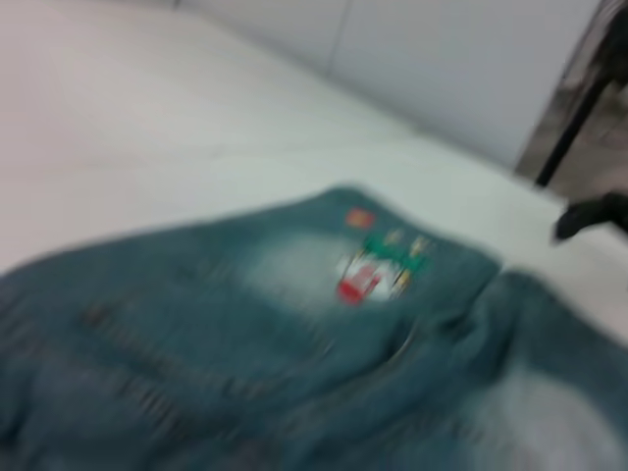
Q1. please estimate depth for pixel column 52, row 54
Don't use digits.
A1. twenty-eight inches

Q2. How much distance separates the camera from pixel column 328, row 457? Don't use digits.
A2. twelve inches

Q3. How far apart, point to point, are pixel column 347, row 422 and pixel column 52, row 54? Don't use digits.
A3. twenty-four inches

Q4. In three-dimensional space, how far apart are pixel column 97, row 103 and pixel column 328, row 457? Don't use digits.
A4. nineteen inches

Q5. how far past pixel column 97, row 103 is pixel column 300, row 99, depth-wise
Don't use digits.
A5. eleven inches

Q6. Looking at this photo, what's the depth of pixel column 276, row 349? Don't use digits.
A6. fourteen inches

